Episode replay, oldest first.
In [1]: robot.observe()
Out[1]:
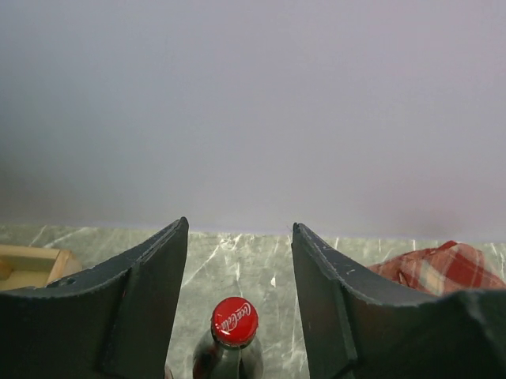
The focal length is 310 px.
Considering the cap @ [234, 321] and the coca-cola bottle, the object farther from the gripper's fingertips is the coca-cola bottle.
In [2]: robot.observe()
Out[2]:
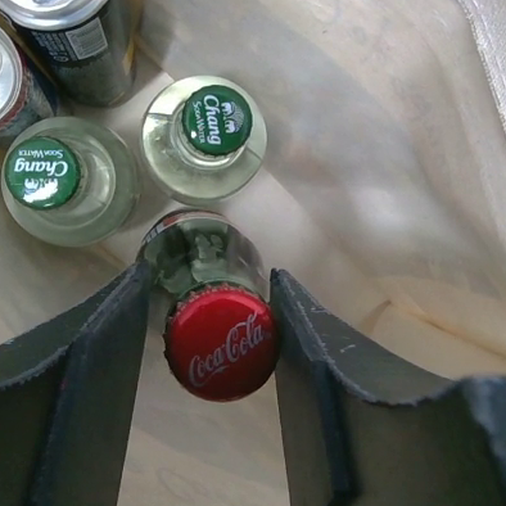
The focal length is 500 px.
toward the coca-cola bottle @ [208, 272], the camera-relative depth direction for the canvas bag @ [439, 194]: closer
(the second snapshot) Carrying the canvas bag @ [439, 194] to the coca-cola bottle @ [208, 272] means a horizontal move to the left in the frame.
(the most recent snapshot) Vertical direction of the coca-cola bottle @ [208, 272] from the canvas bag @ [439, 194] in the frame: down
